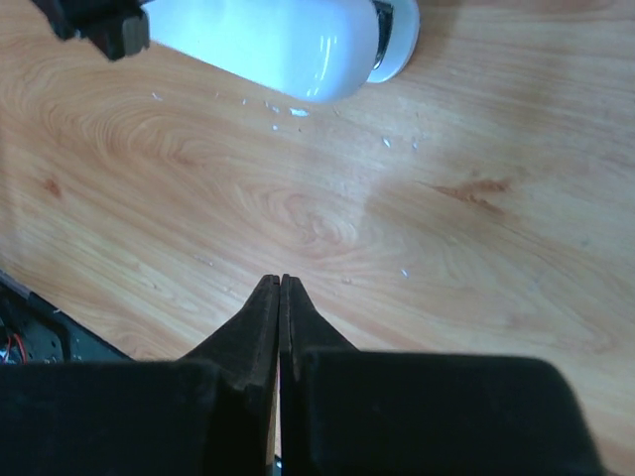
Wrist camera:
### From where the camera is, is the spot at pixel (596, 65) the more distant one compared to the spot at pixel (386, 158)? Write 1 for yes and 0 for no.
0

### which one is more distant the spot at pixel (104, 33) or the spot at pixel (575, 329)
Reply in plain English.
Looks like the spot at pixel (575, 329).

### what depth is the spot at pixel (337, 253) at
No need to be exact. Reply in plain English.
Its depth is about 7 inches.

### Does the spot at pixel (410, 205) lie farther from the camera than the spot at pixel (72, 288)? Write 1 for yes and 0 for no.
0

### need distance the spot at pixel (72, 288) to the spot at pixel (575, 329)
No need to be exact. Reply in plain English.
Approximately 12 inches.

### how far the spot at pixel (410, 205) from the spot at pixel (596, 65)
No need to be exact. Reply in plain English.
Around 3 inches, point to point.

